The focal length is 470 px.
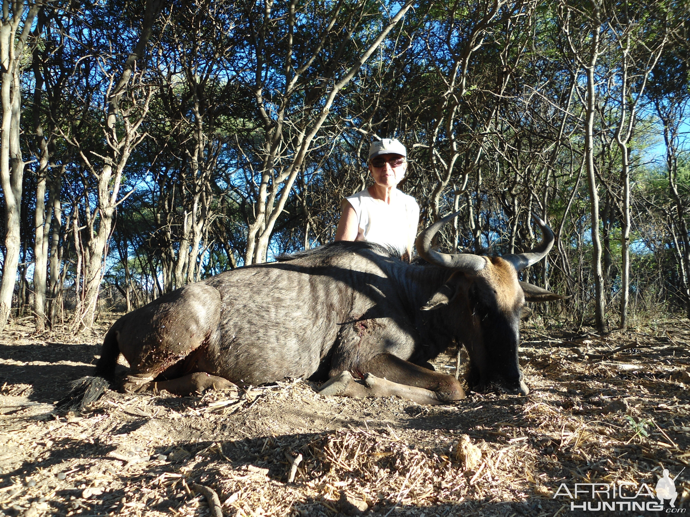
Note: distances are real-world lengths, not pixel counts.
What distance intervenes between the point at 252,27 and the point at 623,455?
988 cm

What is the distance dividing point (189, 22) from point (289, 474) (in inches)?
366

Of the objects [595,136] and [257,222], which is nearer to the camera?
[257,222]

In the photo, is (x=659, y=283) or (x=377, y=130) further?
(x=377, y=130)

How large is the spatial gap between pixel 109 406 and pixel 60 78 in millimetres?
7679

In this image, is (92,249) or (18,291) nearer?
(92,249)

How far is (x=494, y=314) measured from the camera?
4.16 meters

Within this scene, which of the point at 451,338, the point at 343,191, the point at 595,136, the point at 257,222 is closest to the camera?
the point at 451,338

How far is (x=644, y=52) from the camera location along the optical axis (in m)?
8.18

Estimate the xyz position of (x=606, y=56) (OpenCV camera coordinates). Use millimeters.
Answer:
(4942, -3832, 8805)

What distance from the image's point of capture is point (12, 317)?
342 inches

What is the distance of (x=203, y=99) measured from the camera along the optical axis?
10.1 metres

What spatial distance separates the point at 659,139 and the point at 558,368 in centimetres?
1073

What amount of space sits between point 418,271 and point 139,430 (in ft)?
9.93

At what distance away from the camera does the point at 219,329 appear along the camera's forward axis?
4438 millimetres

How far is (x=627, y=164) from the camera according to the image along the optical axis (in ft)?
22.0

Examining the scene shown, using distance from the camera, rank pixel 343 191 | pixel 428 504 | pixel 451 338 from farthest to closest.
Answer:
pixel 343 191, pixel 451 338, pixel 428 504

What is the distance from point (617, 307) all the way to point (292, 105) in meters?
9.17

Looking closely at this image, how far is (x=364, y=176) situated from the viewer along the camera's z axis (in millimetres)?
12094

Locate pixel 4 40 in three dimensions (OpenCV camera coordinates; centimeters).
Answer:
(-479, -307, 655)

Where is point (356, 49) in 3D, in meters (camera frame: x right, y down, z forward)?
(0.27, -5.17, 11.48)

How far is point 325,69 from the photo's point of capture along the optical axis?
10406 millimetres

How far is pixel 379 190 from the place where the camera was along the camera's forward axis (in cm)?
572
